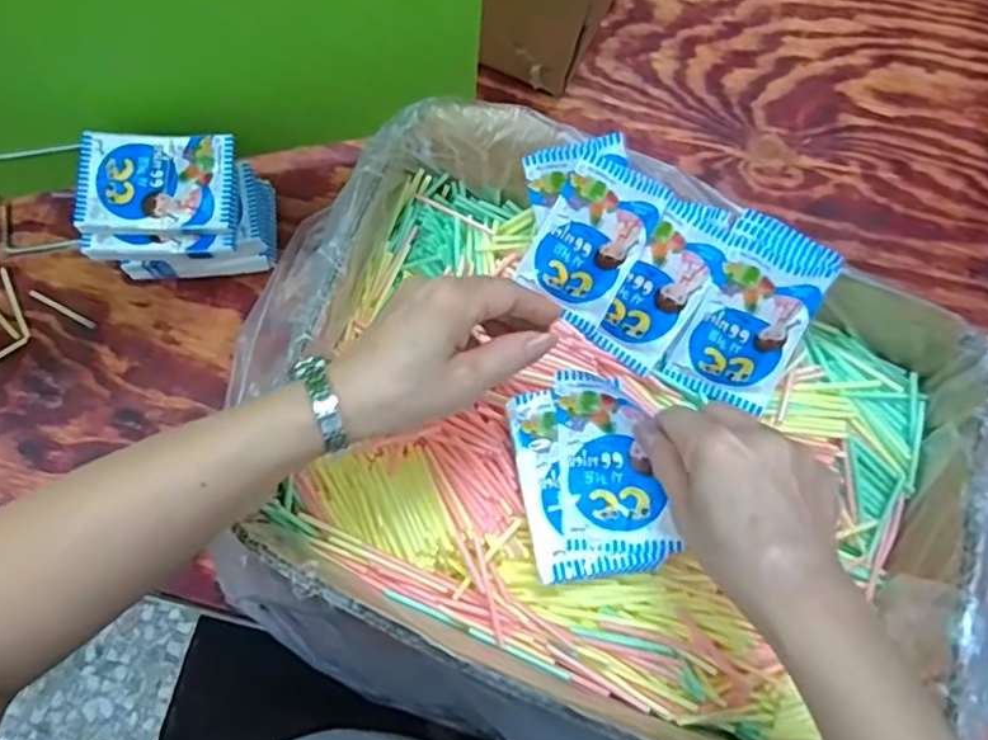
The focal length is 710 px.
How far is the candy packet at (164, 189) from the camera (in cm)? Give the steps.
Edge pixels: (76, 183), (233, 186)
Real size: about 11.2 cm
Apparent size = sqrt((233 - 76)^2 + (186 - 183)^2) = 157 px
Distance from the camera = focal length * real size / apparent size = 710 * 11.2 / 157 = 50.6 cm
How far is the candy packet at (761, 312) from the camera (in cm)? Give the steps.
Edge pixels: (790, 227), (703, 400)
Real size: about 12.0 cm
Apparent size = sqrt((790 - 703)^2 + (400 - 227)^2) = 194 px
Distance from the camera = focal length * real size / apparent size = 710 * 12.0 / 194 = 43.9 cm
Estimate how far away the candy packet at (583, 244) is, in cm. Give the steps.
Edge pixels: (618, 136), (528, 289)
Real size: about 11.4 cm
Apparent size = sqrt((618 - 528)^2 + (289 - 136)^2) = 178 px
Distance from the camera = focal length * real size / apparent size = 710 * 11.4 / 178 = 45.5 cm
